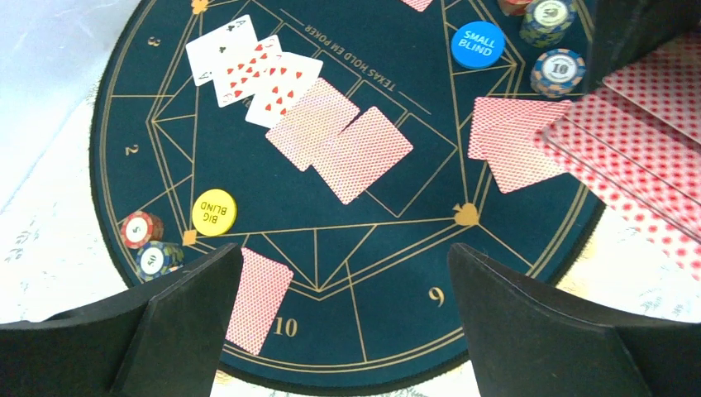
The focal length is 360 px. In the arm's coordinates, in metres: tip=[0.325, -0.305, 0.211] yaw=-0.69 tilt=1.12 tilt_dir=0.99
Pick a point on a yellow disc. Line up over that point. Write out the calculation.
Yellow disc: pixel (215, 204)
Where the gripper would land: (393, 270)
Error right in the picture: about -0.187 m
Error up in the picture: about 0.070 m
Picture right, in the arm's axes = (cos(yaw), sin(yaw)) = (cos(-0.69), sin(-0.69)) = (0.771, -0.637)
Picture up, in the arm's axes = (-sin(yaw), cos(yaw)) = (0.637, 0.771)
Move = error right * picture right + error up * picture up = -0.187 * (0.771, -0.637) + 0.070 * (0.637, 0.771) = (-0.100, 0.173) m
New position = tip + move = (0.325, -0.305) + (-0.100, 0.173) = (0.225, -0.132) m
Length of the move = sqrt((-0.100)^2 + 0.173^2) = 0.200 m
Lined up already (within 0.02 m)? 0.200 >= 0.02, so no
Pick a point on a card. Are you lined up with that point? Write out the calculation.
Card: pixel (266, 275)
Where the gripper would land: (393, 270)
Error right in the picture: about -0.125 m
Error up in the picture: about -0.004 m
Picture right, in the arm's axes = (cos(yaw), sin(yaw)) = (cos(-0.69), sin(-0.69)) = (0.771, -0.637)
Picture up, in the arm's axes = (-sin(yaw), cos(yaw)) = (0.637, 0.771)
Move = error right * picture right + error up * picture up = -0.125 * (0.771, -0.637) + (-0.004) * (0.637, 0.771) = (-0.099, 0.077) m
New position = tip + move = (0.325, -0.305) + (-0.099, 0.077) = (0.226, -0.228) m
Length of the move = sqrt((-0.099)^2 + 0.077^2) = 0.125 m
Lined up (within 0.02 m)? 0.125 >= 0.02, so no
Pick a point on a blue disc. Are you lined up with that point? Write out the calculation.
Blue disc: pixel (478, 39)
Where the gripper would land: (393, 270)
Error right in the picture: about 0.092 m
Error up in the picture: about 0.223 m
Picture right, in the arm's axes = (cos(yaw), sin(yaw)) = (cos(-0.69), sin(-0.69)) = (0.771, -0.637)
Picture up, in the arm's axes = (-sin(yaw), cos(yaw)) = (0.637, 0.771)
Move = error right * picture right + error up * picture up = 0.092 * (0.771, -0.637) + 0.223 * (0.637, 0.771) = (0.213, 0.113) m
New position = tip + move = (0.325, -0.305) + (0.213, 0.113) = (0.538, -0.192) m
Length of the move = sqrt(0.213^2 + 0.113^2) = 0.241 m
Lined up (within 0.02 m)? 0.241 >= 0.02, so no
